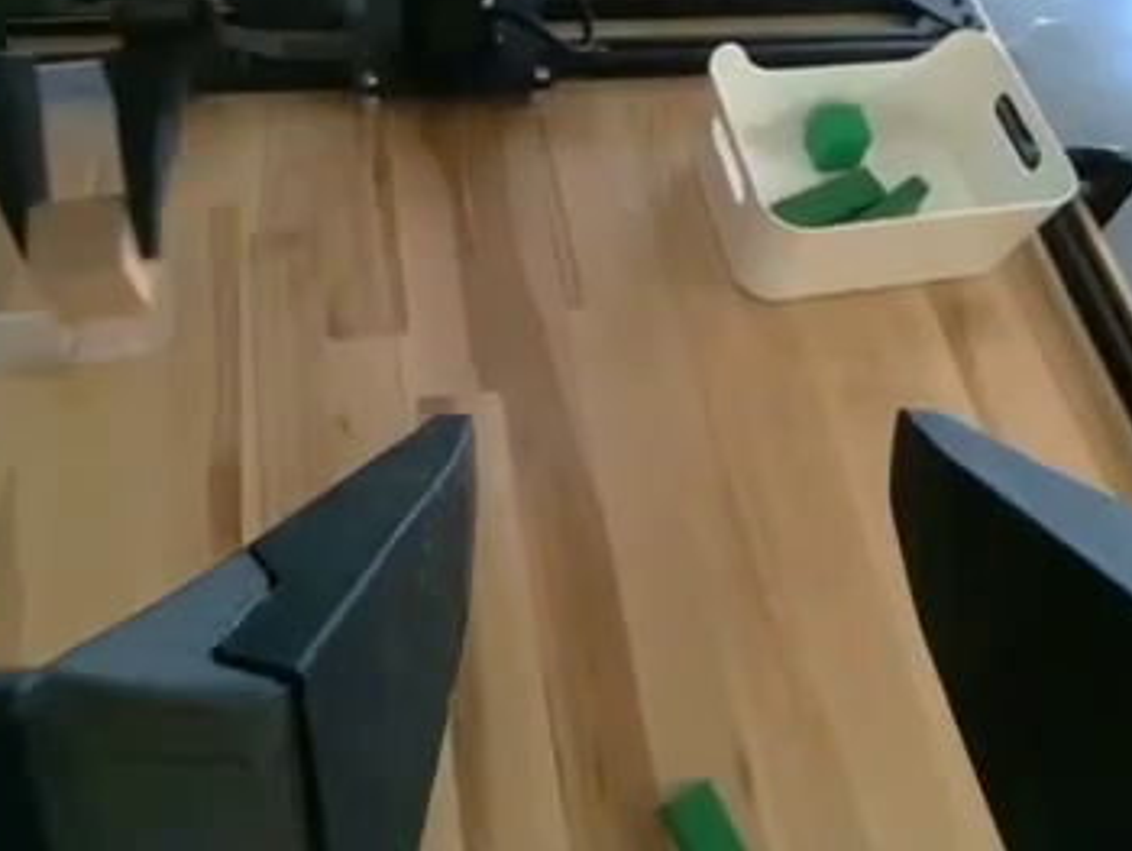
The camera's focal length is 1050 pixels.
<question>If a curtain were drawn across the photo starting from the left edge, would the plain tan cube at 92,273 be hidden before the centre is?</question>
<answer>Yes</answer>
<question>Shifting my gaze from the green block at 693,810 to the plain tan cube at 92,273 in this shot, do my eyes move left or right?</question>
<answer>Left</answer>
